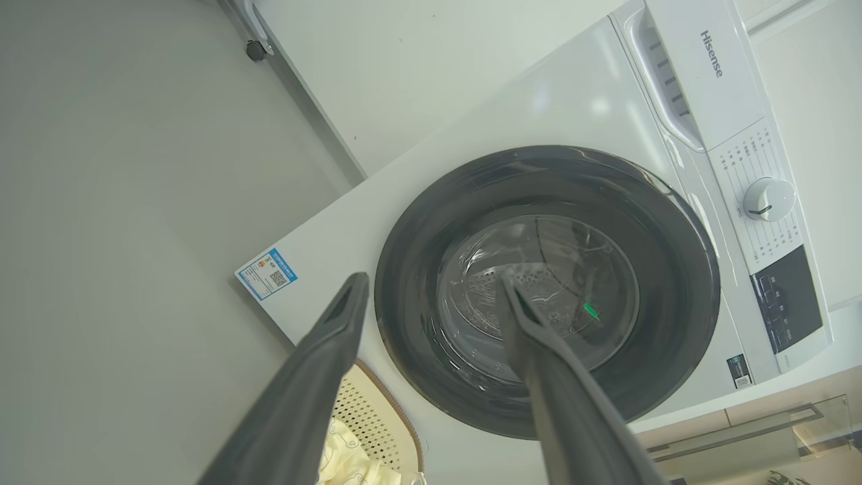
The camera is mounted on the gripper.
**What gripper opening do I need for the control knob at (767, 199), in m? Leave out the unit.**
0.059

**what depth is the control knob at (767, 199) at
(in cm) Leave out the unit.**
38.4

